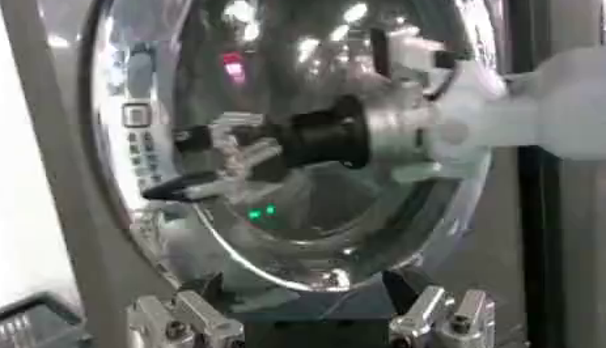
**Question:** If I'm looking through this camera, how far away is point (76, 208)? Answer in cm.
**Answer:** approx. 48.9 centimetres

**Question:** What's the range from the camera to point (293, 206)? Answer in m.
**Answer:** approx. 0.592 metres

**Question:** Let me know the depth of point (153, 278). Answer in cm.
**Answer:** approx. 52.2 centimetres

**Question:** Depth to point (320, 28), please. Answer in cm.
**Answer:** approx. 55.9 centimetres

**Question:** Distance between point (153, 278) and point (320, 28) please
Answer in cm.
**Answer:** approx. 37.8 centimetres

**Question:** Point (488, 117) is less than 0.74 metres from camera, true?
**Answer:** yes

